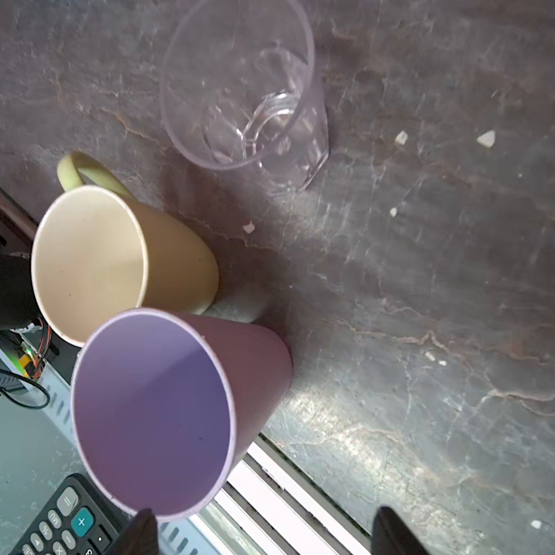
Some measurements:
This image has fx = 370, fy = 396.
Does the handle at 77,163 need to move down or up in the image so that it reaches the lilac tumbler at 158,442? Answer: down
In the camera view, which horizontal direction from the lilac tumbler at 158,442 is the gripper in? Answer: right
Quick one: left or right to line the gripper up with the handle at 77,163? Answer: left
